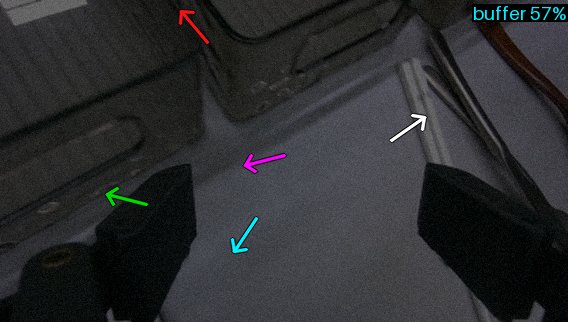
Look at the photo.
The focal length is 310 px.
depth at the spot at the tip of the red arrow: 0.121 m
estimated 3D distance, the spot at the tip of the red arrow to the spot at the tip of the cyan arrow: 0.118 m
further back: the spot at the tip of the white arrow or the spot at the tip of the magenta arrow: the spot at the tip of the white arrow
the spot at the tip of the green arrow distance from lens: 0.164 m
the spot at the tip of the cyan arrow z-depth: 0.167 m
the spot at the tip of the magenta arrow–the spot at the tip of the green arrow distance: 0.076 m
